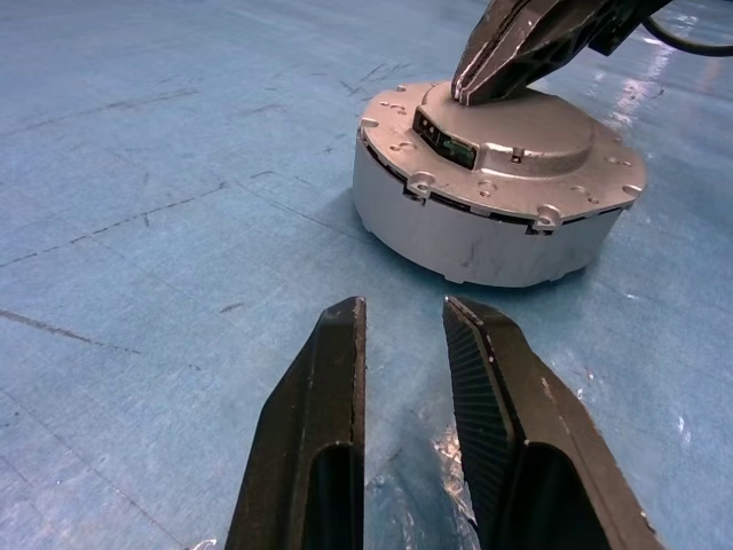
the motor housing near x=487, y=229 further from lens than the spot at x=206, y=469 Yes
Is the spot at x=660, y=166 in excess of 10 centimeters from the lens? Yes
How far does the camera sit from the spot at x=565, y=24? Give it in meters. The spot at x=565, y=24 sits about 0.145 meters away.
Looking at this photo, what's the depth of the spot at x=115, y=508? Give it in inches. Depth: 3.6 inches.
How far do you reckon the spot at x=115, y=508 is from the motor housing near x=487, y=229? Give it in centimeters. 11.1 centimeters or so.
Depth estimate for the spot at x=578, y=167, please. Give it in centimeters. About 14.4 centimeters.
